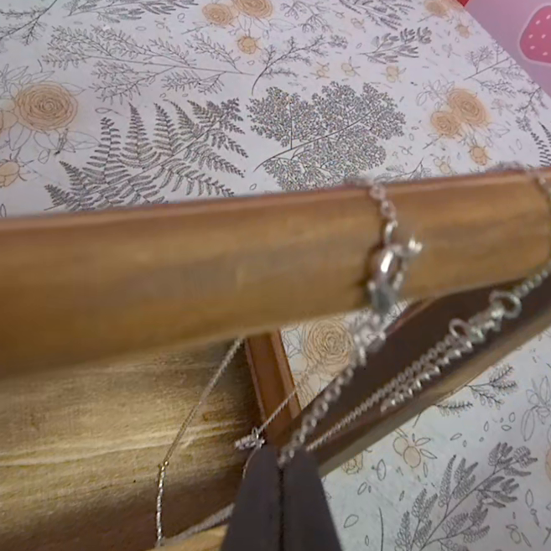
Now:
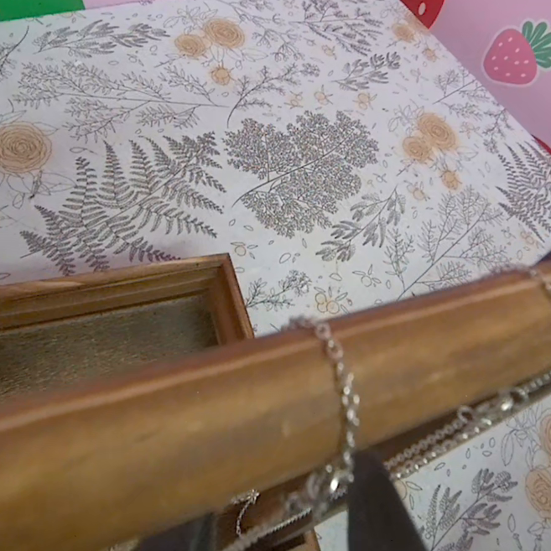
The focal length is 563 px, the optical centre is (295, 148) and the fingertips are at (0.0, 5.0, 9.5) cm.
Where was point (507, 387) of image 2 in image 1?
[496, 288]
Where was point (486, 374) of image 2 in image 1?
[466, 257]
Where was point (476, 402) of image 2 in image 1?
[464, 303]
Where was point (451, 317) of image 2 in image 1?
[431, 197]
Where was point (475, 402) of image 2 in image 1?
[463, 303]
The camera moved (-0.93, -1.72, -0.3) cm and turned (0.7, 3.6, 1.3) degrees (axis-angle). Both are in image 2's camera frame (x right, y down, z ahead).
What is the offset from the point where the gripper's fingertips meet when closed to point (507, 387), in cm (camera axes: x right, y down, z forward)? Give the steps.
Same point in image 1: (496, 288)
Lens distortion: small
Corrected for the turn = (496, 288) rotated by (-0.7, -3.6, -1.3) degrees = (461, 288)
Shift in y = 288 - 387 = -99 px
Pixels from centre = 288 - 148 = 140 px
Depth = (focal length * move down - pixels from centre * move ahead) / shift = (563 * (-1.72) - 140 * (-0.3)) / (-99) = (-968.36 - (-42)) / (-99) = -926.36 / (-99) = 9.4 cm
Right of the camera ≈ 3.5 cm
Down from the camera ≈ 3.7 cm
From the fingertips = (right, down, depth) - fingertips = (3.5, 3.7, 9.4) - (0.0, 5.0, 9.5) = (3.5, -1.3, -0.1) cm
Between the fingers? maybe
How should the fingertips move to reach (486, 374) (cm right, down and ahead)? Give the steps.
Same point in image 1: (466, 257)
Lens distortion: small
Corrected for the turn = (466, 257) rotated by (-0.7, -3.6, -1.3) degrees = (431, 259)
Shift in y = 259 - 374 = -115 px
Pixels from centre = 259 - 148 = 111 px
Depth = (focal length * move down - pixels from centre * move ahead) / shift = (563 * (-1.72) - 111 * (-0.3)) / (-115) = (-968.36 - (-33.3)) / (-115) = -935.06 / (-115) = 8.1 cm
Right of the camera ≈ 2.8 cm
Down from the camera ≈ 3.1 cm
From the fingertips = (right, down, depth) - fingertips = (2.8, 3.1, 8.1) - (0.0, 5.0, 9.5) = (2.8, -1.9, -1.4) cm
Between the fingers? no
